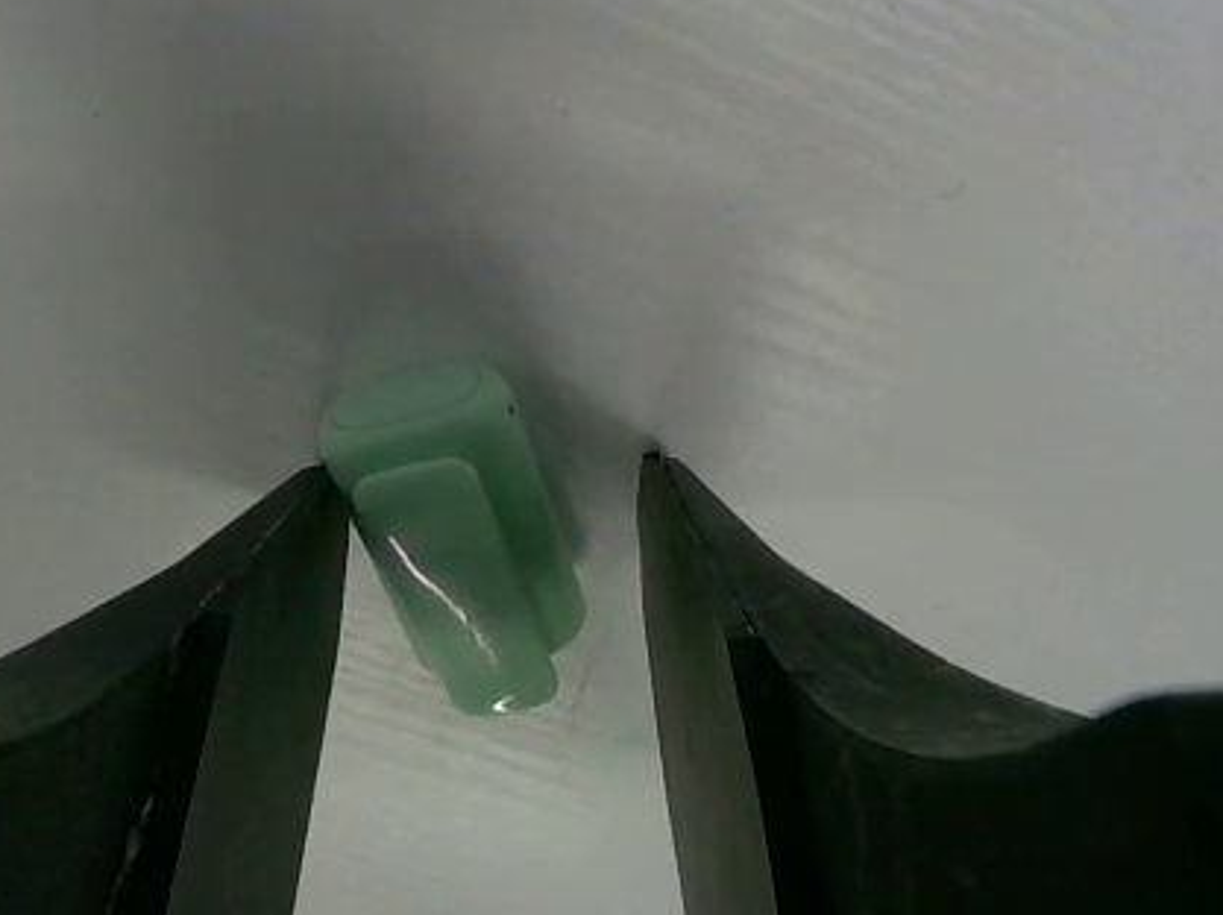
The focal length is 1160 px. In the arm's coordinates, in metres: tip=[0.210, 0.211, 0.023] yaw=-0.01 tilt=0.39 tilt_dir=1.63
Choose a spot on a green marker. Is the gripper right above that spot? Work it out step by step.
Green marker: at (429, 453)
Spot straight below the gripper: (490, 486)
Offset right in the picture ~ -0.005 m
Offset up in the picture ~ 0.016 m
Picture right, in the arm's axes = (cos(yaw), sin(yaw)) = (cos(-0.01), sin(-0.01)) = (1.000, -0.010)
Picture up, in the arm's axes = (-sin(yaw), cos(yaw)) = (0.010, 1.000)
Move = offset right * picture right + offset up * picture up = -0.005 * (1.000, -0.010) + 0.016 * (0.010, 1.000) = (-0.005, 0.016) m
Target = tip + move = (0.210, 0.211) + (-0.005, 0.016) = (0.205, 0.227) m
Distance to move = sqrt((-0.005)**2 + 0.016**2) = 0.017 m
Lined up (within 0.02 m)? 0.017 < 0.02, so yes
